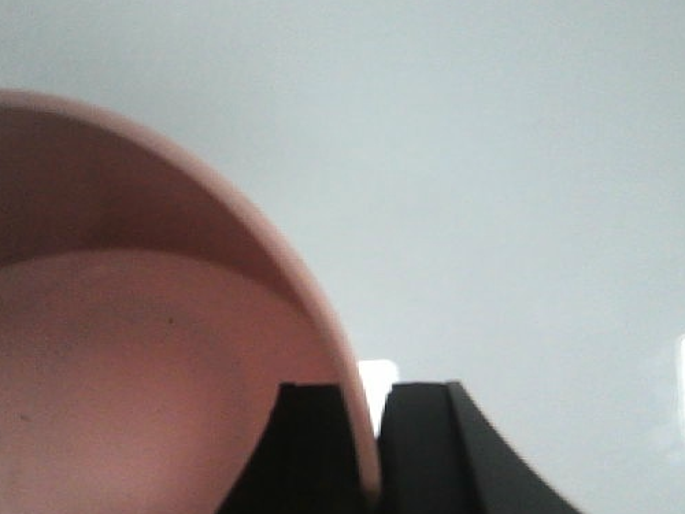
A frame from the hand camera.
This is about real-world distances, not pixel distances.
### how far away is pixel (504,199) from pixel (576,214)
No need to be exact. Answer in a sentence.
The vector from pixel (576,214) to pixel (504,199) has a length of 4 cm.

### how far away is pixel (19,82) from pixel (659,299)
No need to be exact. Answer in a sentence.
The vector from pixel (659,299) to pixel (19,82) has a length of 32 cm.

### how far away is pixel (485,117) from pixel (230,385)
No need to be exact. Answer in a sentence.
The vector from pixel (230,385) to pixel (485,117) has a length of 21 cm.

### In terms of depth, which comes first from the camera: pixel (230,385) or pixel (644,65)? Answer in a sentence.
The nearer to the camera, of pixel (230,385) and pixel (644,65), is pixel (230,385).

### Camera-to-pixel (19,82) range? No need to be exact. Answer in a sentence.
Looking through the camera, pixel (19,82) is about 28 cm away.

